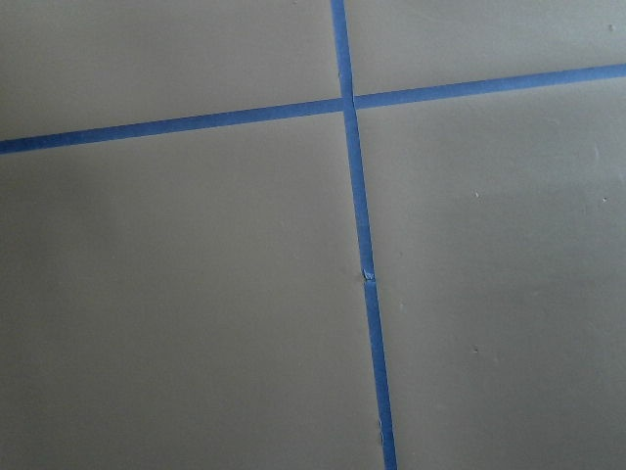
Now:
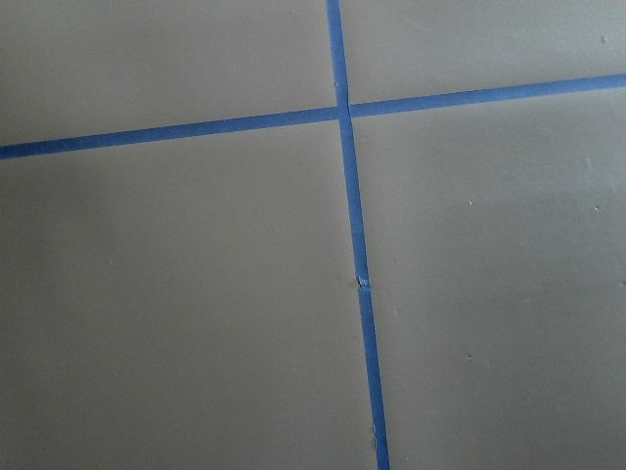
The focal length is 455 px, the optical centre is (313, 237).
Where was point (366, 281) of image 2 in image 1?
[371, 275]
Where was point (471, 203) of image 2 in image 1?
[478, 195]
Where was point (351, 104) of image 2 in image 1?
[356, 95]
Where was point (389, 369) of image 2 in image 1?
[396, 363]
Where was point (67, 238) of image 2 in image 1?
[69, 233]
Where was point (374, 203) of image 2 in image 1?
[379, 195]
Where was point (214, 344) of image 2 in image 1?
[219, 339]
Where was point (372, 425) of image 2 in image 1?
[378, 420]
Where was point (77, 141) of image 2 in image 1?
[79, 135]
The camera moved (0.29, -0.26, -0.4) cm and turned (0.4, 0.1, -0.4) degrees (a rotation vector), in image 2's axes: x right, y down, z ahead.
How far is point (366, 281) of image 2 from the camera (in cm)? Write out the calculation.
Same point in image 1: (371, 275)
Lens distortion: small
With the camera's turn undone = (371, 275) rotated by (-0.4, -0.1, 0.4) degrees = (370, 279)
Parallax in x = 370 - 366 = 4 px, too small to triangulate
Depth ~ 36.1 cm
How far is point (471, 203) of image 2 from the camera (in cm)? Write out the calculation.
Same point in image 1: (478, 195)
Lens distortion: small
With the camera's turn undone = (478, 195) rotated by (-0.4, -0.1, 0.4) degrees = (477, 199)
Parallax in x = 477 - 471 = 6 px, too small to triangulate
Depth ~ 35.7 cm
